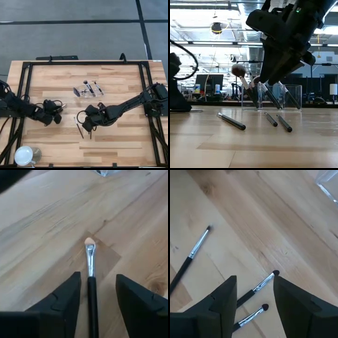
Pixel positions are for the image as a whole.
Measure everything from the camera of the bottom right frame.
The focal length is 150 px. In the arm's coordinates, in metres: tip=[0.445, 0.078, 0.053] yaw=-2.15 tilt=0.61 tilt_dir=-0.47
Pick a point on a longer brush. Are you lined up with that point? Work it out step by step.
Longer brush: pixel (180, 272)
Spot straight below the gripper: (254, 285)
Offset right in the picture ≈ -0.087 m
Offset up in the picture ≈ 0.015 m
Picture right, in the arm's axes = (cos(yaw), sin(yaw)) = (cos(-2.15), sin(-2.15)) = (-0.547, -0.837)
Picture up, in the arm's axes = (-sin(yaw), cos(yaw)) = (0.837, -0.547)
Move = offset right · picture right + offset up · picture up = -0.087 · (-0.547, -0.837) + 0.015 · (0.837, -0.547) = (0.060, 0.065) m
New position = tip + move = (0.445, 0.078) + (0.060, 0.065) = (0.505, 0.143) m
Distance to move = √(0.060² + 0.065²) = 0.088 m
Lined up (within 0.02 m)? 0.088 ≥ 0.02, so no
